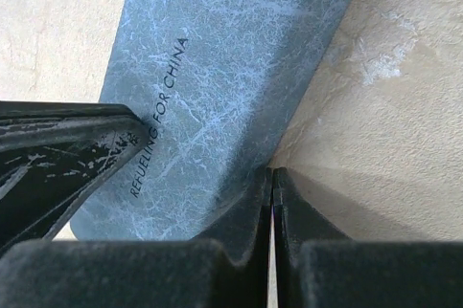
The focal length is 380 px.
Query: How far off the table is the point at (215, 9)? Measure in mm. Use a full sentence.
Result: Relative to the table, the height of the point at (215, 9) is 35 millimeters.
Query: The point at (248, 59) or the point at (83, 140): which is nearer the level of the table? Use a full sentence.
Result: The one that's lower is the point at (248, 59).
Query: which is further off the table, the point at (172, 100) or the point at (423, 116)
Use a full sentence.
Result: The one that's higher is the point at (172, 100).
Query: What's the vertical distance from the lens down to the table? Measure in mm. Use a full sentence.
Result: The lens's height over the table is 131 millimeters.
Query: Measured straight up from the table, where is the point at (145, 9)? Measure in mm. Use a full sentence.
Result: Measured up from the table, the point at (145, 9) is at 34 millimeters.
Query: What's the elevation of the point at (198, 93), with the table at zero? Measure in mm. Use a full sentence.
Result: Relative to the table, the height of the point at (198, 93) is 34 millimeters.
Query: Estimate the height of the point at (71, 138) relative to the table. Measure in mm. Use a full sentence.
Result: Measured up from the table, the point at (71, 138) is at 63 millimeters.
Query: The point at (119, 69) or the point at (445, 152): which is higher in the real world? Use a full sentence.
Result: Of the point at (119, 69) and the point at (445, 152), the point at (119, 69) is higher.
